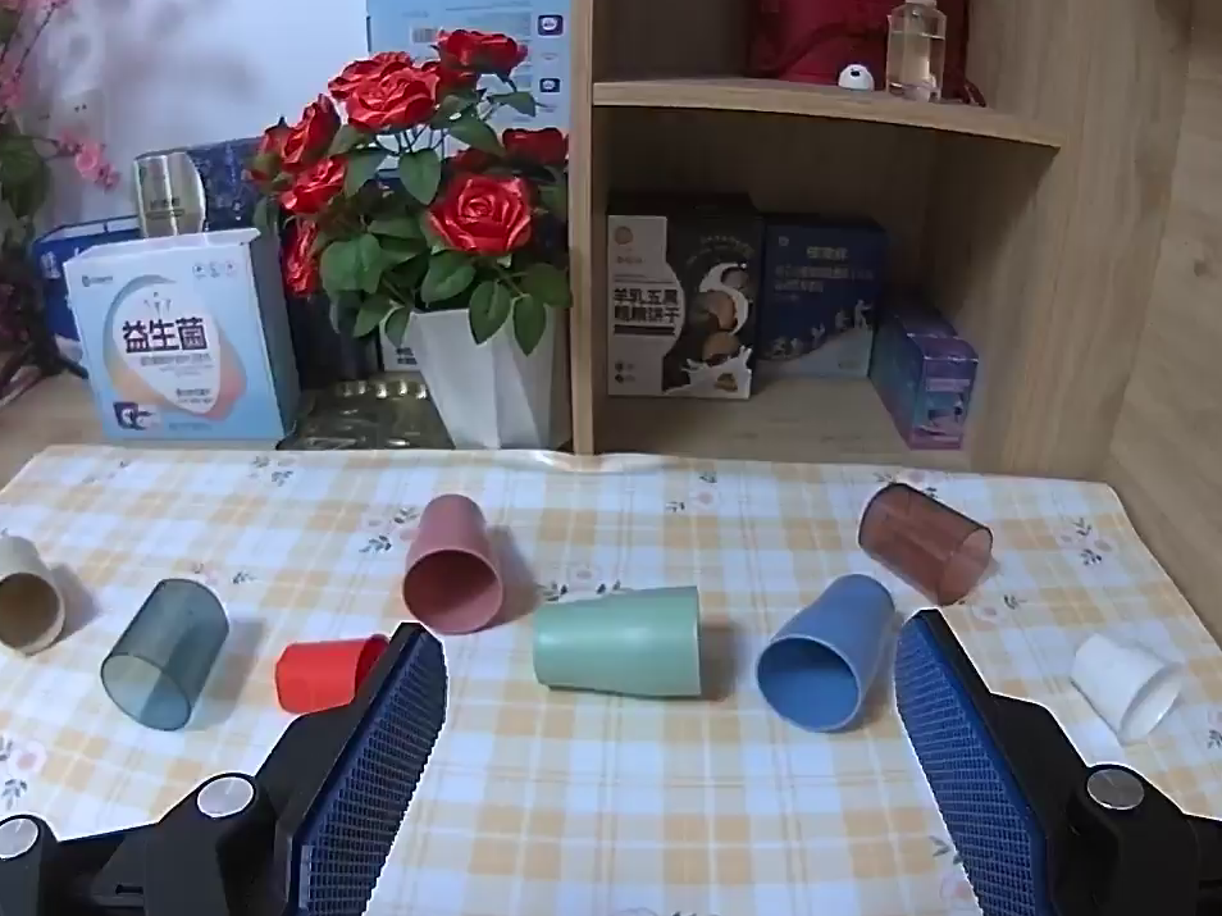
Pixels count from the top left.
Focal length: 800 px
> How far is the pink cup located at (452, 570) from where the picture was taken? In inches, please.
22.3
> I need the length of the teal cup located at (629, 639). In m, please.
0.101
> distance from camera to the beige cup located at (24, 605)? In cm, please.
48.2
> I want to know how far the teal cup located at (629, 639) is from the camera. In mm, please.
469
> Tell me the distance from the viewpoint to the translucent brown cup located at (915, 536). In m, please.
0.588
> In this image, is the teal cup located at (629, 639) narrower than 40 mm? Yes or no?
no
